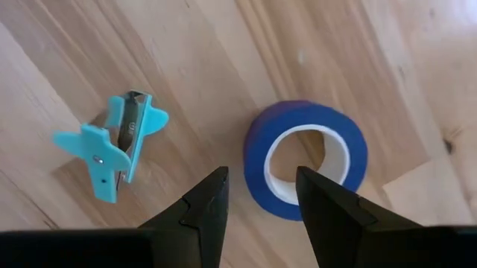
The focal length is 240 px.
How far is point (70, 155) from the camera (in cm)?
13.6
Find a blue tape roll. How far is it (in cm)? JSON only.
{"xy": [291, 116], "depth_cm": 11.3}
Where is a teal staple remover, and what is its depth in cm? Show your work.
Position in the image: (135, 118)
Edge pixels: (87, 165), (159, 109)
Apparent size = √((159 - 87)² + (165 - 109)²) = 91 px
True size ≈ 4.4 cm
Depth = focal length × true size / apparent size = 240 × 4.4 / 91 = 11.6 cm
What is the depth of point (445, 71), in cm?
13.9
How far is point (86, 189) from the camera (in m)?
0.141
